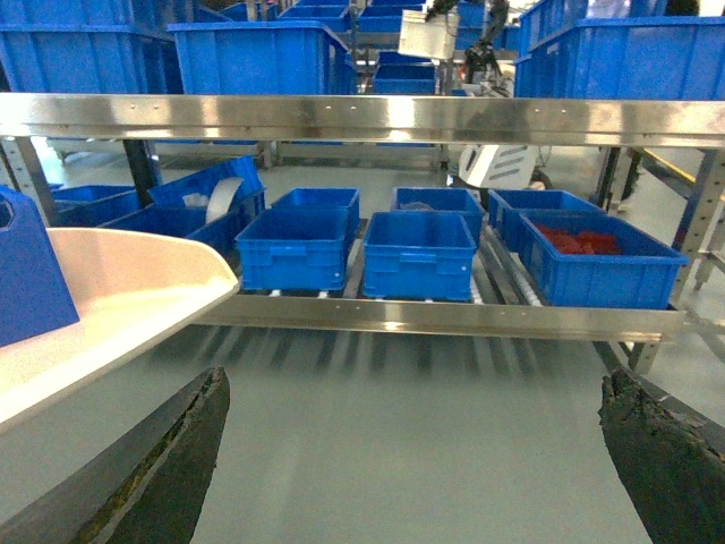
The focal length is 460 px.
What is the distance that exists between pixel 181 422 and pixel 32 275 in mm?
239

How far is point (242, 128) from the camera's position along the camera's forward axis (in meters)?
1.06

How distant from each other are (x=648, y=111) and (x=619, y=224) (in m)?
0.64

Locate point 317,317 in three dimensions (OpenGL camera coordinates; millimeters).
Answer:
(-153, -110, -1330)

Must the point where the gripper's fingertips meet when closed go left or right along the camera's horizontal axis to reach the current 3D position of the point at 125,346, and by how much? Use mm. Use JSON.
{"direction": "left", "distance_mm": 131}

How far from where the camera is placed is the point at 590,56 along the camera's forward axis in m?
0.99

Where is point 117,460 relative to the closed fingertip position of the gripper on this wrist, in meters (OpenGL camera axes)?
(-0.049, -0.006, 0.029)

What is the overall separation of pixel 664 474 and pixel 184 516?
0.284 feet

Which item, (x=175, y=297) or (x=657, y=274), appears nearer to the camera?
(x=175, y=297)

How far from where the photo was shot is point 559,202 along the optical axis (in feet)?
6.62

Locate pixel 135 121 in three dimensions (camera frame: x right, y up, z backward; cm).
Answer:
(-55.4, 37.5, -106.6)

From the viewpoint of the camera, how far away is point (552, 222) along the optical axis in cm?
168.3

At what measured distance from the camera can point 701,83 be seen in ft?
3.25

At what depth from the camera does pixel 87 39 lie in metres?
1.04

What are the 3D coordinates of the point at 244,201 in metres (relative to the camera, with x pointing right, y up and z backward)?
(-0.509, 0.321, -1.832)

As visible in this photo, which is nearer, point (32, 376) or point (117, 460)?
point (117, 460)

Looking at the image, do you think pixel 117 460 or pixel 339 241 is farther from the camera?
pixel 339 241

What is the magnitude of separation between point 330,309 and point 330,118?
0.53 m

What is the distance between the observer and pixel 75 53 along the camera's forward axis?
1061mm

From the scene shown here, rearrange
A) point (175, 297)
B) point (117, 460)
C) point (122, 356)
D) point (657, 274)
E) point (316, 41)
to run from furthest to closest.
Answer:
point (657, 274)
point (316, 41)
point (175, 297)
point (122, 356)
point (117, 460)

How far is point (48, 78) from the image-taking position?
1090mm

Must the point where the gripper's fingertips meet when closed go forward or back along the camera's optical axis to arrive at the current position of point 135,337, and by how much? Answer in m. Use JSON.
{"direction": "forward", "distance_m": 0.128}

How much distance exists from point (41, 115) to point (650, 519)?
4.460 ft

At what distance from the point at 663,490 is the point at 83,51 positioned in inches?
52.98

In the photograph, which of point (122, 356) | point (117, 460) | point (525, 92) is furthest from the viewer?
point (525, 92)

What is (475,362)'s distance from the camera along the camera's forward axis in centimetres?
163.0

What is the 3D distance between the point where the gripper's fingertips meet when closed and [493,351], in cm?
166.3
